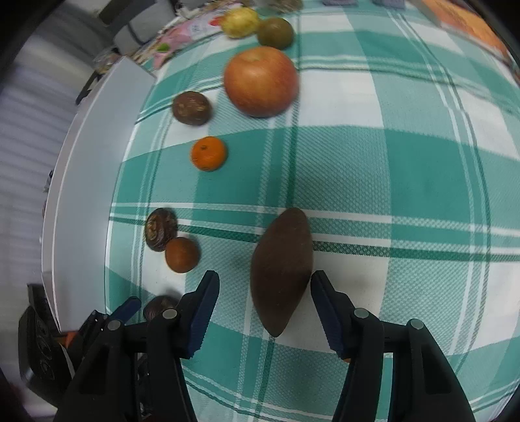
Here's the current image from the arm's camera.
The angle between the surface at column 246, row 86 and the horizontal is 43 degrees.
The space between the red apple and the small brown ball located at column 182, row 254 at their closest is 5 inches.
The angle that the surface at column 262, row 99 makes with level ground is 67 degrees.
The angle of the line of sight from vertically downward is 26 degrees.
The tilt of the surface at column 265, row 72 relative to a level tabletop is 36 degrees.
